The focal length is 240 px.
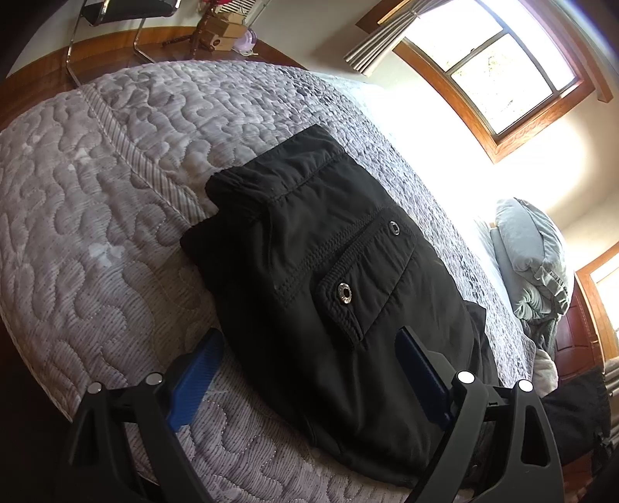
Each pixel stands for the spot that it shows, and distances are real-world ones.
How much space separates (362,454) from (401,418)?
0.03 metres

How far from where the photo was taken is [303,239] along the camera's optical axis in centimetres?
12.8

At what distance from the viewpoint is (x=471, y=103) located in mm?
1287

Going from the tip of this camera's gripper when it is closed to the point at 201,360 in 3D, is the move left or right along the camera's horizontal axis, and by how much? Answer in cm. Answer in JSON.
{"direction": "left", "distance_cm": 4.3}

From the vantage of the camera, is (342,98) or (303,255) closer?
(303,255)

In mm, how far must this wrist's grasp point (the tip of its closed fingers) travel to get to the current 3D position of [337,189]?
93

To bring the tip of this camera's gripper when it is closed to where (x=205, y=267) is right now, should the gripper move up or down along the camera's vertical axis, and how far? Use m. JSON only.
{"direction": "up", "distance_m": 0.032}

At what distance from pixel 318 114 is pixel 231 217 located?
0.33 m

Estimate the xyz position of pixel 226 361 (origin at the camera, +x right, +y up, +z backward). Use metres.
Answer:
(-0.044, -0.052, -0.112)

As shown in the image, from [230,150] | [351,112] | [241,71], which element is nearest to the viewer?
[230,150]

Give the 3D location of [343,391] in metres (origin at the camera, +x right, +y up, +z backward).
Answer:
(0.018, -0.068, -0.111)

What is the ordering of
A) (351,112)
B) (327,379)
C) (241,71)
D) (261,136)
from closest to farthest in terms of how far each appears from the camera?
(327,379), (261,136), (241,71), (351,112)

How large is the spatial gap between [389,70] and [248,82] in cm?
184.9

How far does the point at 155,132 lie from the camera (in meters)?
0.14

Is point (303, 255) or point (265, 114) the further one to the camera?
point (265, 114)

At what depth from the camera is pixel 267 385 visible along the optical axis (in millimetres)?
109

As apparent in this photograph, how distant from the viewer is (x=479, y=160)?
150.3cm

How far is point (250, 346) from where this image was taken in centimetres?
11.1

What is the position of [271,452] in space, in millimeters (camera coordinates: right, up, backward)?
(-21, -104, -98)

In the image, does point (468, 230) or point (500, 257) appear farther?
point (500, 257)

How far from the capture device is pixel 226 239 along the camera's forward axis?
0.384ft

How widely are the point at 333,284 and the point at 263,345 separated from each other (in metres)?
0.05

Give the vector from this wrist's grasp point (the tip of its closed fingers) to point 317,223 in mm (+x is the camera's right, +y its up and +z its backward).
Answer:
(5, 58, -10)

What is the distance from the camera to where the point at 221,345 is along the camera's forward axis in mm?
105

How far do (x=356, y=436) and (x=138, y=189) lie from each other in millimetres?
203

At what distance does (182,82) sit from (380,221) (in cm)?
24.8

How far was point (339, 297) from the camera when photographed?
0.12 metres
